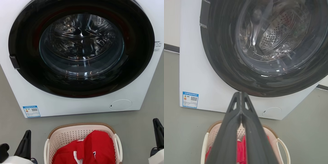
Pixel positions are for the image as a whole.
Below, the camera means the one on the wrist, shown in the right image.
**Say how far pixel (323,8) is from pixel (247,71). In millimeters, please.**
301 millimeters

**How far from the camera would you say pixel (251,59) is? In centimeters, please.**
41.1 centimeters

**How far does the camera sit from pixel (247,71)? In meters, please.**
0.411 meters

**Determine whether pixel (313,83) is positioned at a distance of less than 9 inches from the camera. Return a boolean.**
false

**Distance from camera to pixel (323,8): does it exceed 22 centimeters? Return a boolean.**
true

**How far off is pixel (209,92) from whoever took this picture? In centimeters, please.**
48.1 centimeters

